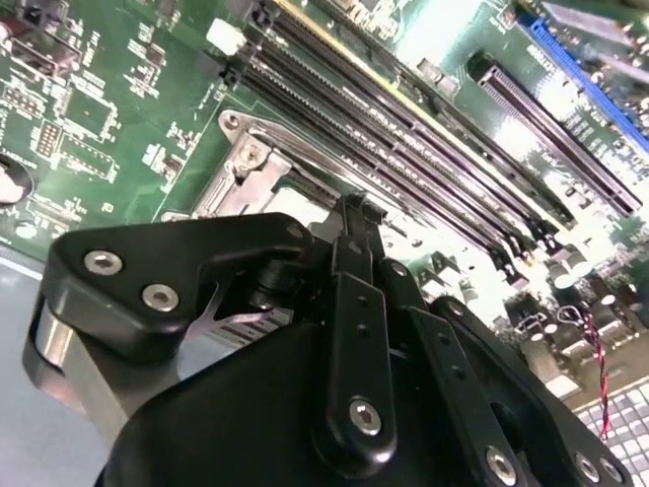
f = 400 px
The picture puts the spot at pixel <197, 132> at a depth of 0.152m.
Comparing the spot at pixel <186, 238> and the spot at pixel <461, 318>, the smaller distance from the camera belongs to the spot at pixel <186, 238>.
The spot at pixel <95, 18> sits 0.129m from the camera.
Along the camera's viewing axis, the spot at pixel <24, 438> is 0.248m out.
